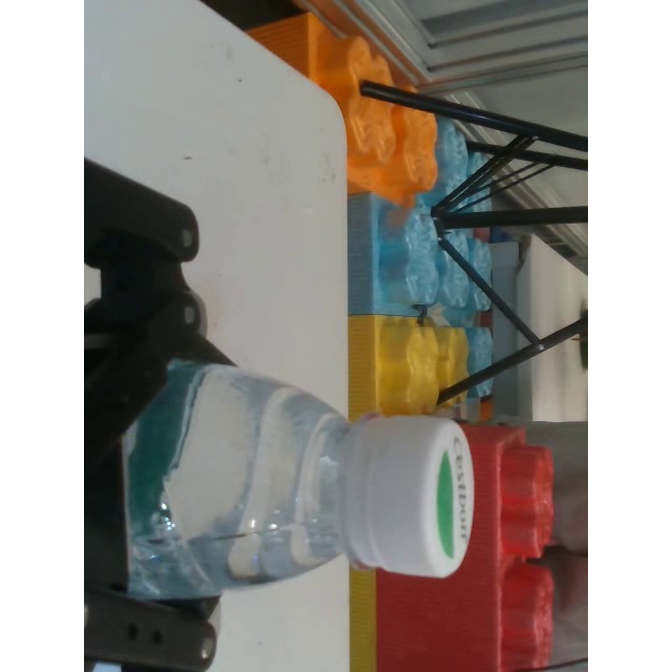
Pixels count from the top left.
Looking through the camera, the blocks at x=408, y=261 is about 78.1 cm away.
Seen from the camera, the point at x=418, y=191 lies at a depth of 85.1 cm.
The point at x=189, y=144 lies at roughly 34.6 cm from the camera.
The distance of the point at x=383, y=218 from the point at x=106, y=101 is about 52.6 cm.
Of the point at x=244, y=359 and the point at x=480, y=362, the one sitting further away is the point at x=480, y=362.
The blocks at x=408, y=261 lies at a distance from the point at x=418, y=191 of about 12.5 cm.
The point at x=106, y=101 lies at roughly 29.6 cm from the camera.
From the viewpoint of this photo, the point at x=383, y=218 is 79.5 cm away.
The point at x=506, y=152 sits 71.4 cm from the camera.
